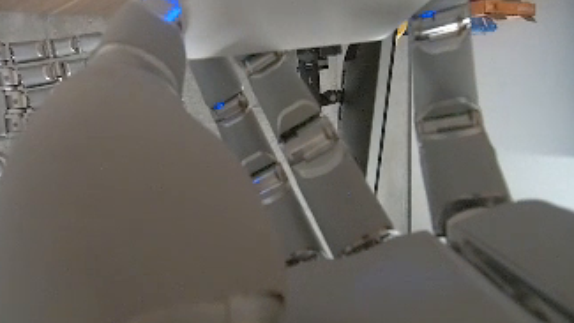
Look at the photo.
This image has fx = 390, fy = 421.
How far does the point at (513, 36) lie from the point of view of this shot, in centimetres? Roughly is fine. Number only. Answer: 201
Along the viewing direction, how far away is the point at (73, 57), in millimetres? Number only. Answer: 335
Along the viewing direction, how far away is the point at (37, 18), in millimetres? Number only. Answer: 732
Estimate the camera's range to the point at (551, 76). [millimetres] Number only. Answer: 1950
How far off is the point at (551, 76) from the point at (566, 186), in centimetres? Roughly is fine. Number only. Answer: 44
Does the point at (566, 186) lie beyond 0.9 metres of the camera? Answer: Yes.
